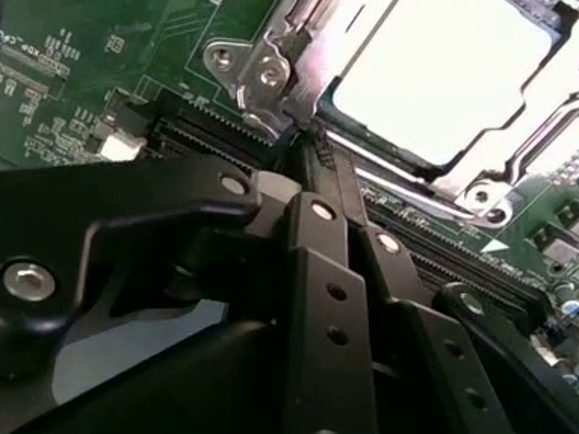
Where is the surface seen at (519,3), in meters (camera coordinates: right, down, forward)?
(0.054, -0.051, 0.143)

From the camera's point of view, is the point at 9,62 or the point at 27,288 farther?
the point at 9,62

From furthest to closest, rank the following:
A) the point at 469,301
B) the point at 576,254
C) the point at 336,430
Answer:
1. the point at 576,254
2. the point at 469,301
3. the point at 336,430

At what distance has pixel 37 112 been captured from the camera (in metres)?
0.167

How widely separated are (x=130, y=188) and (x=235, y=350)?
0.034 meters

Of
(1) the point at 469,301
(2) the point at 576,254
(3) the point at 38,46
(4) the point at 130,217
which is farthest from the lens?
(2) the point at 576,254

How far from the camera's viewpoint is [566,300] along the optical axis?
7.70 inches

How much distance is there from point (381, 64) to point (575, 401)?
86mm

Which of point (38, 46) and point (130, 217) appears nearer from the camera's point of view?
point (130, 217)

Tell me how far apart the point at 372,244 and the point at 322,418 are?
6.0 cm

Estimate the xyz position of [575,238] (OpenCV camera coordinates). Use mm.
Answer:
(87, 6, 185)

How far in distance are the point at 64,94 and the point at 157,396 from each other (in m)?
0.118

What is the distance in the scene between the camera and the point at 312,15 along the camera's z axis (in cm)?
14.4

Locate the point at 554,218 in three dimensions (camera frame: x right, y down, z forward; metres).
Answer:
(0.080, 0.000, 0.184)

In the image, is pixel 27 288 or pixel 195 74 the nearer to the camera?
pixel 27 288

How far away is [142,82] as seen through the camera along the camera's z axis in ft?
0.529

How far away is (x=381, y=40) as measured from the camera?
0.477 ft

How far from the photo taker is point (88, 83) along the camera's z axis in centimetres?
16.2

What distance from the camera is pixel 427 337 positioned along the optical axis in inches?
3.76

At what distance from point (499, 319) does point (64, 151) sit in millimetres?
127

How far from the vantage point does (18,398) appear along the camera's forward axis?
7.1cm

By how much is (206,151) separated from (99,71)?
3.6 centimetres

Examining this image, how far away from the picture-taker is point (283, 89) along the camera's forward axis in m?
0.156
